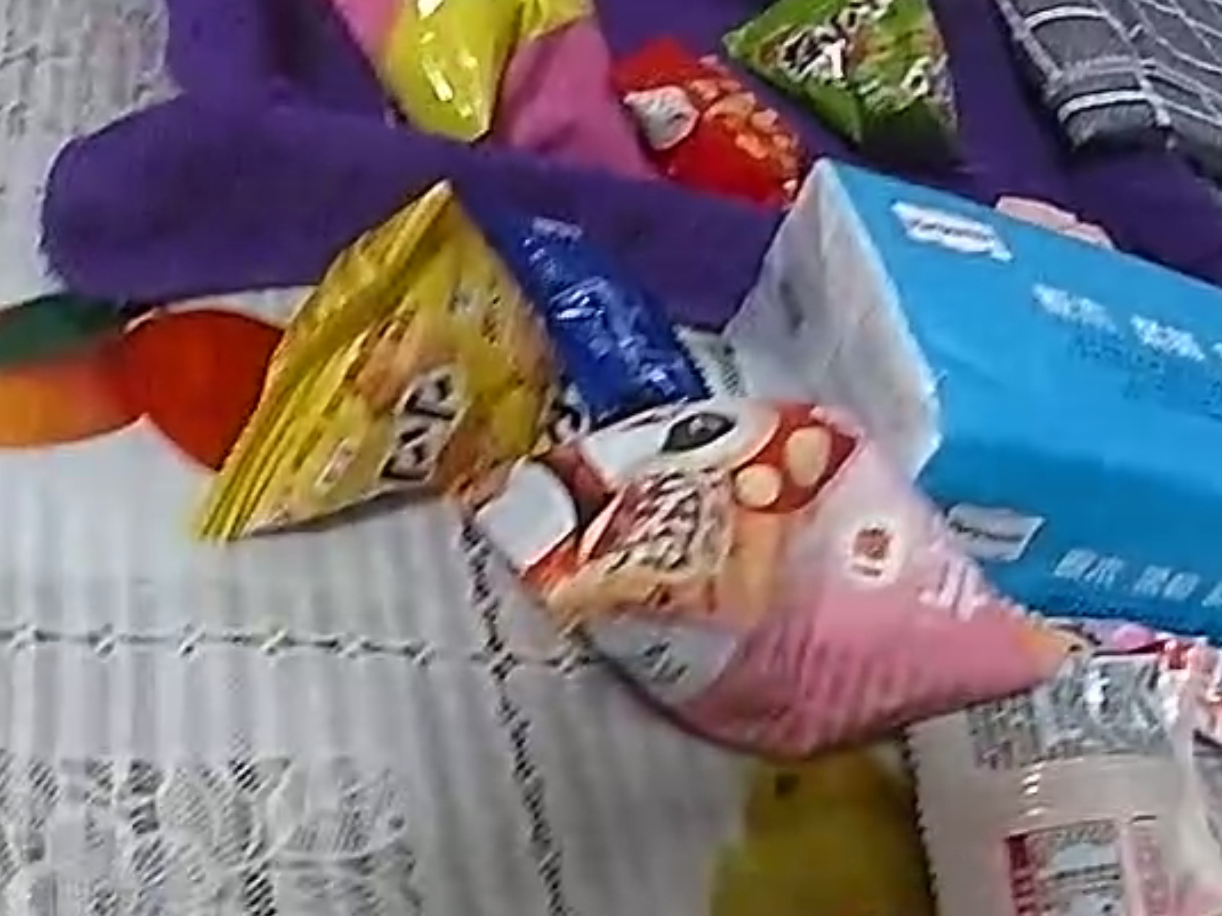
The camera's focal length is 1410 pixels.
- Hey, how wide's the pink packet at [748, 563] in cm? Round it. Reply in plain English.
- The real width of the pink packet at [748, 563] is roughly 7cm.
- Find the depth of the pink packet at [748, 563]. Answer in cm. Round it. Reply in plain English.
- The range from the camera to the pink packet at [748, 563] is 21cm.
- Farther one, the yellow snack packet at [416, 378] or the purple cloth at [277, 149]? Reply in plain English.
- Seen from the camera, of the yellow snack packet at [416, 378] and the purple cloth at [277, 149] the further one is the purple cloth.
